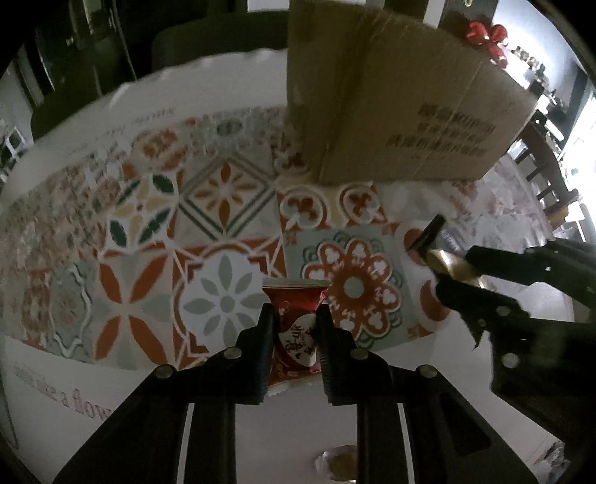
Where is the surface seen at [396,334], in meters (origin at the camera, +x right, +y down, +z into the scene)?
(0.073, 0.060, 0.148)

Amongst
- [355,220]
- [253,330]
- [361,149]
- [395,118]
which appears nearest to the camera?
[253,330]

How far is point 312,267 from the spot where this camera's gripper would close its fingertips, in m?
0.045

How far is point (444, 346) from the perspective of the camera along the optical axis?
143mm

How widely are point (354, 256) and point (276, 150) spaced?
0.131 meters

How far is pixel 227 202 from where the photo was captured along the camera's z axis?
185mm

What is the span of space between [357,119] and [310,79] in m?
0.051

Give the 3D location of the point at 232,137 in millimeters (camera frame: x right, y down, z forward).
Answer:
(-68, -127, 222)

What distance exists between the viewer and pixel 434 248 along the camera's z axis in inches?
4.32

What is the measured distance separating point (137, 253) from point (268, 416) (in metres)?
0.166

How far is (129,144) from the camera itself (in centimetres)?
22.5

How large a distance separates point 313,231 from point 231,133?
0.152 m

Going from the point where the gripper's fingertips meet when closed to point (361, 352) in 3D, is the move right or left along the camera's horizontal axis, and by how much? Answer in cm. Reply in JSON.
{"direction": "right", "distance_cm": 2.6}

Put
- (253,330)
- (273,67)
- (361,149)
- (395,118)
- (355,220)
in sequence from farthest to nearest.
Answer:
1. (273,67)
2. (355,220)
3. (361,149)
4. (395,118)
5. (253,330)

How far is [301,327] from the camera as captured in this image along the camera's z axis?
11.0 centimetres

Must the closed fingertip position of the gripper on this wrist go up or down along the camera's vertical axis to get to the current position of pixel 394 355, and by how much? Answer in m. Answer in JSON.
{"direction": "down", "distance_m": 0.039}

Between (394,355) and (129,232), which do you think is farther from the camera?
(129,232)

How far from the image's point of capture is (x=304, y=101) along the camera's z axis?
0.164m

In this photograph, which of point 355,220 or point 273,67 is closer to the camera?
point 355,220

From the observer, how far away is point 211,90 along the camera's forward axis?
274 mm

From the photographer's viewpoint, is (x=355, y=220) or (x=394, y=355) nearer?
(x=394, y=355)

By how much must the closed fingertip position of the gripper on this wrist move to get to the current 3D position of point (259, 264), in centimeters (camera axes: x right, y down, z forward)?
(-2.6, -2.6, 3.5)

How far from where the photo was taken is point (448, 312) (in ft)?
0.508

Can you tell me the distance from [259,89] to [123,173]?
0.723ft

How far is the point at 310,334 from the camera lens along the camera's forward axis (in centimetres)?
10.9

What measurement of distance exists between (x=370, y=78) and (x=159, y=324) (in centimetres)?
21.5

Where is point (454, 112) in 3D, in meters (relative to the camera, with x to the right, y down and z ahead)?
(0.122, -0.108, 0.118)
